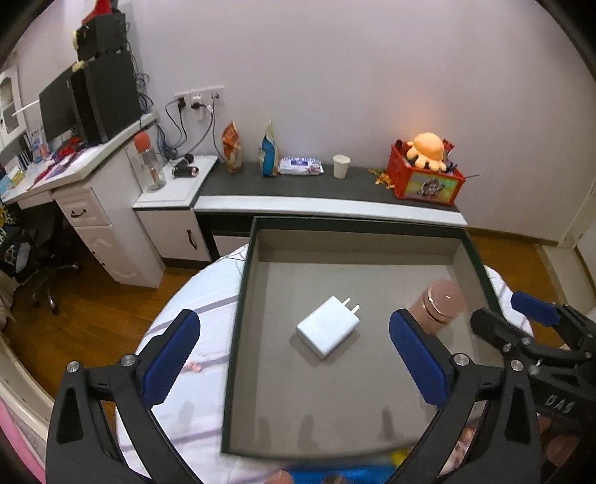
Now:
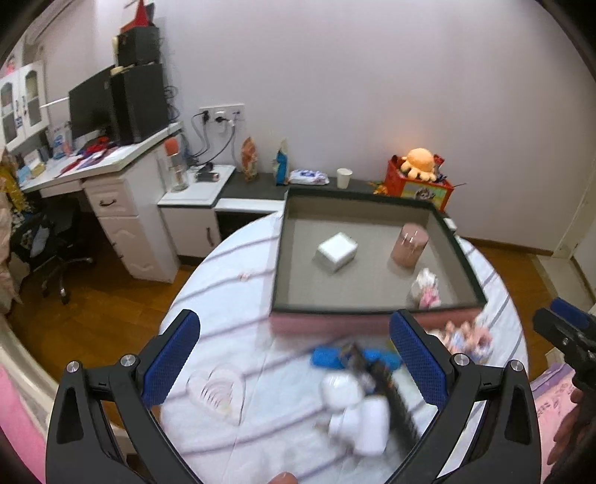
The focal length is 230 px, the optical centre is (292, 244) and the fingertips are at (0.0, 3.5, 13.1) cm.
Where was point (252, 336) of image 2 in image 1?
[211, 450]
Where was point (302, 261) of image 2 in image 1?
[277, 340]
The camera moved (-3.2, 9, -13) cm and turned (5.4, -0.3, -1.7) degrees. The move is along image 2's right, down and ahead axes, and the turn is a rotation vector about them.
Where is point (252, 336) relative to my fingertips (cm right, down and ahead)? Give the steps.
Same point in image 1: (211, 450)
Lens distortion: too large to triangulate
Depth by eye ~ 24.8 cm
Right of the camera ~ -4.6 cm
Down from the camera ~ 10.6 cm
Offset = (right, down, depth) - fingertips = (-4.6, 10.6, 24.8) - (0.0, 3.5, 13.1) = (-4.6, 7.1, 11.7) cm
Would closing now pinch that exact spot? no
